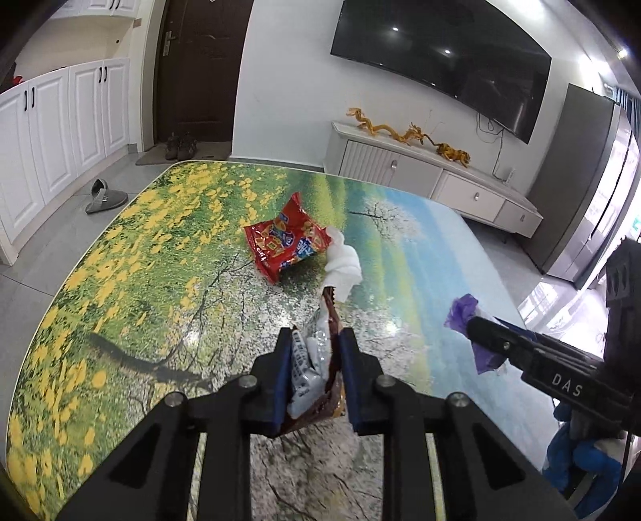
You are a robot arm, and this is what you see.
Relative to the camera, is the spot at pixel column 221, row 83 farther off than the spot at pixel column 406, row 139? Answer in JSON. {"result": true}
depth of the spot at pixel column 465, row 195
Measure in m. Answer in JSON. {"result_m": 1.30}
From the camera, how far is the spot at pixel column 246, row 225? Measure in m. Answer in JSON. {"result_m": 0.28}
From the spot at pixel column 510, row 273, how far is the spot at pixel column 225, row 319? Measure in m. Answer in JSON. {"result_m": 1.75}
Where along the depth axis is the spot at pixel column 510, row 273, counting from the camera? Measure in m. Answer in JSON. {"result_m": 1.27}
